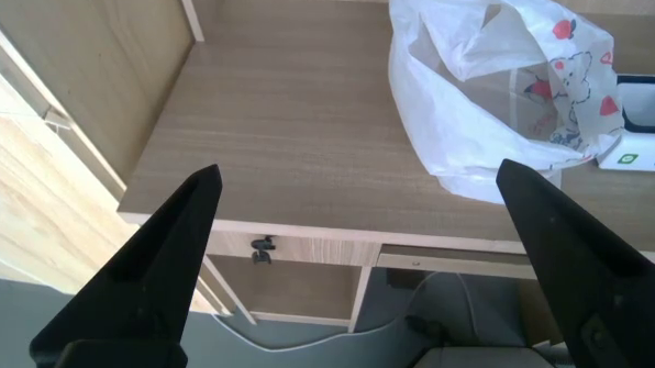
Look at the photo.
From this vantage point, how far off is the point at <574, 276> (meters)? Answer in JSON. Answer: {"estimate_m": 0.089}
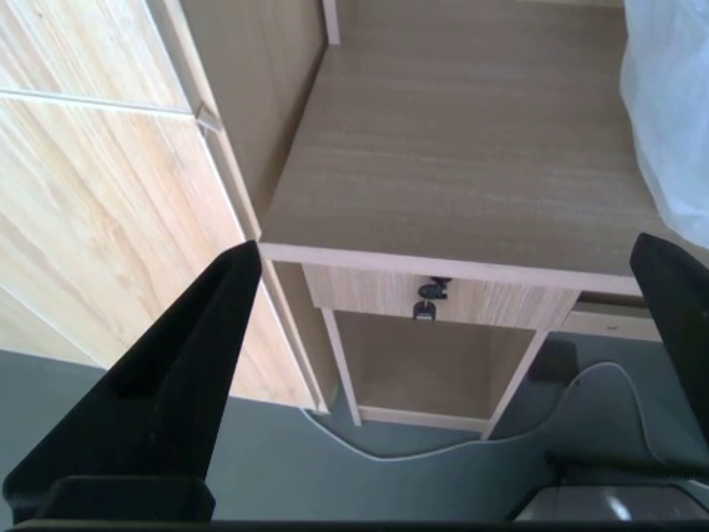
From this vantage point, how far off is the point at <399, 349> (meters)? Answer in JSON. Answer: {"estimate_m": 1.020}
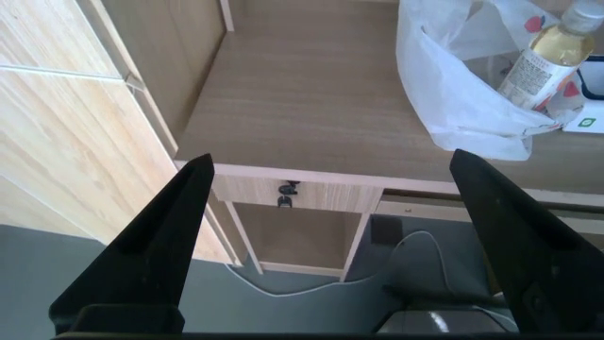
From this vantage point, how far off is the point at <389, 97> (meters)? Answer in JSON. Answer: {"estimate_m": 0.526}
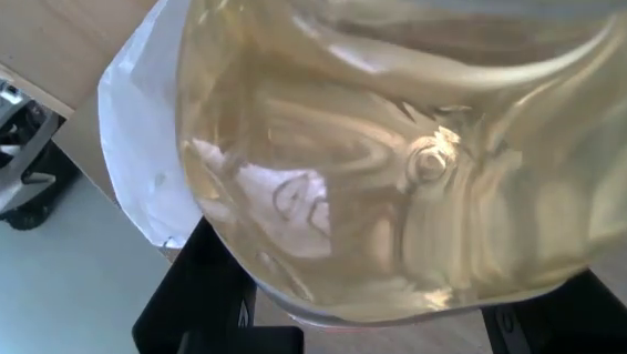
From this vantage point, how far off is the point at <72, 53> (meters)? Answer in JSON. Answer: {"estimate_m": 0.632}
